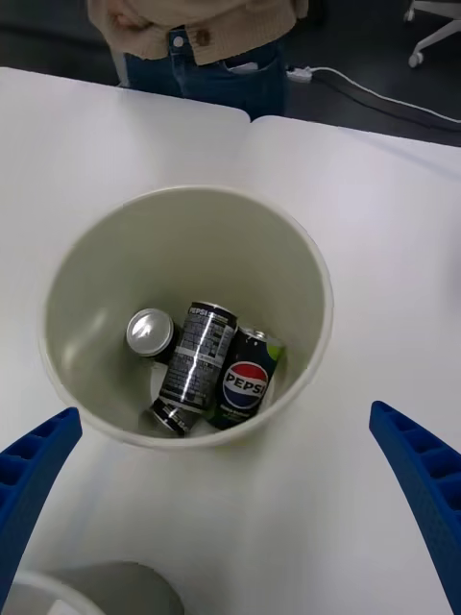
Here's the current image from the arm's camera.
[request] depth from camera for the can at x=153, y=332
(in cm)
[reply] About 38.0 centimeters.
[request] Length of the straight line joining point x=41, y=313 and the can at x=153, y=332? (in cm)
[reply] Looks like 13.2 centimeters.
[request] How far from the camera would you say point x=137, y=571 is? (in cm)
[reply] It's roughly 35.5 centimeters from the lens.
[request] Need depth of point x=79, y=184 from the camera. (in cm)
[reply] Looks like 62.2 centimeters.
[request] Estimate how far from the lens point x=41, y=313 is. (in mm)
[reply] Roughly 261 millimeters.
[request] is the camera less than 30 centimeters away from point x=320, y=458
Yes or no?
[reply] no
